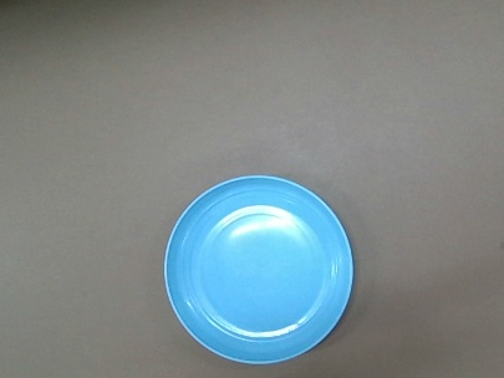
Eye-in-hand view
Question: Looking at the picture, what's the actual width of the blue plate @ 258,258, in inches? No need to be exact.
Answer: 8 in

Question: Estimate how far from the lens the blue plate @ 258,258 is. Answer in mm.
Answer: 521 mm

